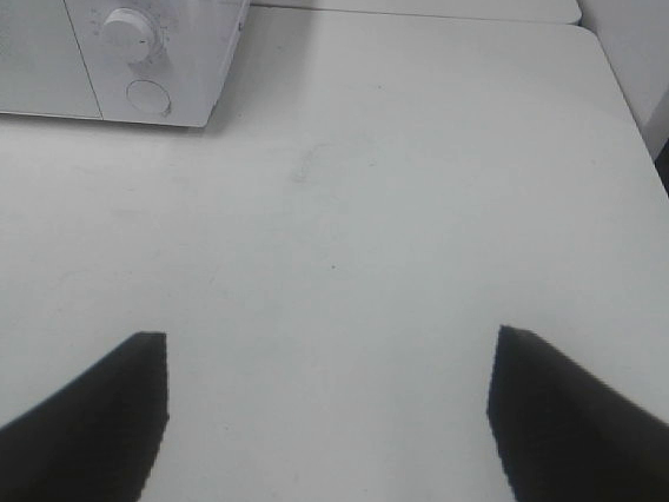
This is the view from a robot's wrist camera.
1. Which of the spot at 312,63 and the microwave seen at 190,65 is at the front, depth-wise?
The microwave seen at 190,65 is nearer the lens.
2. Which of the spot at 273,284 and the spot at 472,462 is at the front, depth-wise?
The spot at 472,462 is nearer the lens.
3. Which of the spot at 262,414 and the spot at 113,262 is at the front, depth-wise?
The spot at 262,414 is nearer the lens.
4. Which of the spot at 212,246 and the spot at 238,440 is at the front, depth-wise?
The spot at 238,440 is nearer the lens.
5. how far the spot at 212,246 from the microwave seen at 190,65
Around 14.8 centimetres, point to point.
